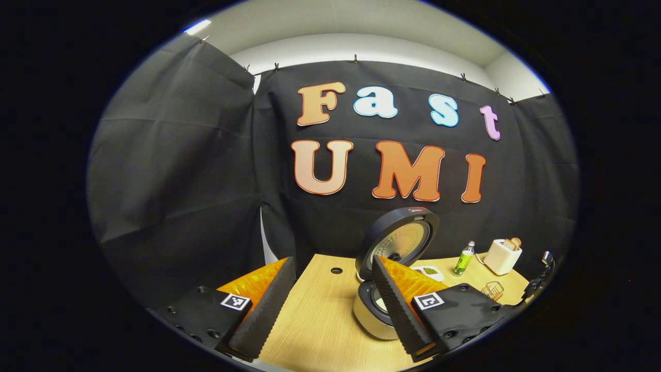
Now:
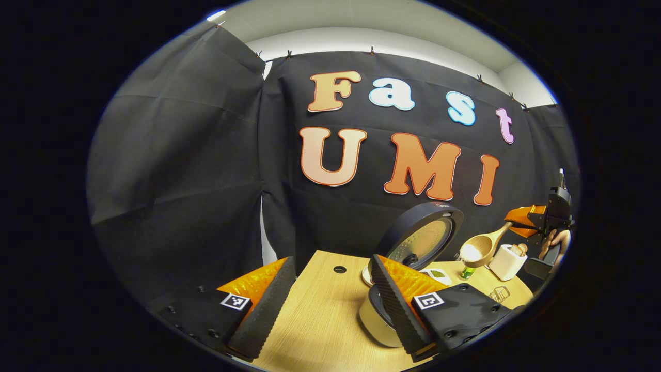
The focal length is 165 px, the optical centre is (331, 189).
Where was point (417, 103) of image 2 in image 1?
[400, 110]
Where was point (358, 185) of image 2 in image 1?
[348, 192]
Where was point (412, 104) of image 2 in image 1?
[395, 111]
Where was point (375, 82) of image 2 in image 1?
[359, 92]
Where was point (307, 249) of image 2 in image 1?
[306, 254]
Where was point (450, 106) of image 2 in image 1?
[433, 110]
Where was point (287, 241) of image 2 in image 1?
[287, 247]
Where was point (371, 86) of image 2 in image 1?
[355, 96]
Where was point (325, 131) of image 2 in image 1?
[314, 144]
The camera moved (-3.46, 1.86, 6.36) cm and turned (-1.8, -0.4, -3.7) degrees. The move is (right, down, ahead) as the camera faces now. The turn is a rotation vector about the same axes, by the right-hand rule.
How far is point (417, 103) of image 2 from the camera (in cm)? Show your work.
Match in image 1: (400, 110)
Lens distortion: too large to triangulate
Estimated depth ≈ 61.8 cm
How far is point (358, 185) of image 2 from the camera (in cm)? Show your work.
Match in image 1: (348, 192)
Lens distortion: small
Without the rotation = (348, 192) rotated by (1.8, 0.4, 3.7) degrees = (349, 188)
Shift in x = 349 - 358 = -9 px, too small to triangulate
Estimated depth ≈ 76.7 cm
